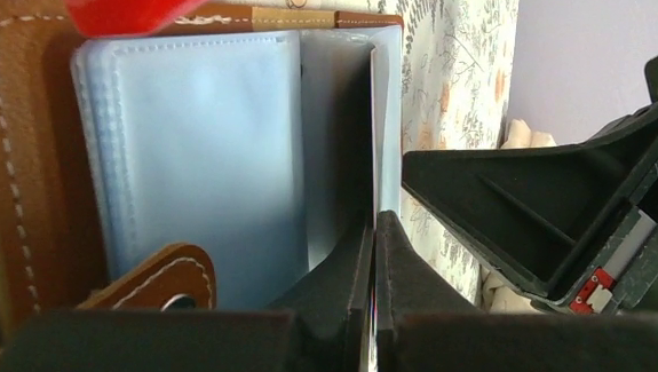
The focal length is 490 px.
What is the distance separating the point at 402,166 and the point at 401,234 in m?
0.093

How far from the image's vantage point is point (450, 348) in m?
0.032

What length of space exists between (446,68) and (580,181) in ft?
0.392

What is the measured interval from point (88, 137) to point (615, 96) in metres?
0.675

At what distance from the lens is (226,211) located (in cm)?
9.9

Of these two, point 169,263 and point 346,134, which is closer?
point 169,263

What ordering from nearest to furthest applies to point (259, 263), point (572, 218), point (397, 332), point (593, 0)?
point (397, 332)
point (259, 263)
point (572, 218)
point (593, 0)

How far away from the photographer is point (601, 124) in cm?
60.8

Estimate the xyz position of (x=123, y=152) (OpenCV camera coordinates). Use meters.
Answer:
(-0.030, -0.005, 0.076)

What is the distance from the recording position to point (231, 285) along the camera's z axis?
0.339 feet

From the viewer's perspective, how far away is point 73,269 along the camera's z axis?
79mm

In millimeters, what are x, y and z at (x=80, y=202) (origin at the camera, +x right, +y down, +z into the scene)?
(-37, 2, 79)

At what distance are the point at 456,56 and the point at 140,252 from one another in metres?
0.274

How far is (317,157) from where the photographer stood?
0.432 feet

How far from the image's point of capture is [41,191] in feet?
0.239

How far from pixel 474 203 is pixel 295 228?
0.106 metres

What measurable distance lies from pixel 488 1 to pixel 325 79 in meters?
0.322

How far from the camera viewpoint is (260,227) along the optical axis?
109mm

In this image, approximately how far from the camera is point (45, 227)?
0.244 feet

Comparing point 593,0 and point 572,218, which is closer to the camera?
point 572,218

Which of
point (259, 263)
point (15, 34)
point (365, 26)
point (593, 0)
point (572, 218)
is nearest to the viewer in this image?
point (15, 34)

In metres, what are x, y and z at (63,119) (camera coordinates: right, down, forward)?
(-0.038, -0.010, 0.074)

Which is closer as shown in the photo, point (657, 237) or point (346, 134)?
point (346, 134)
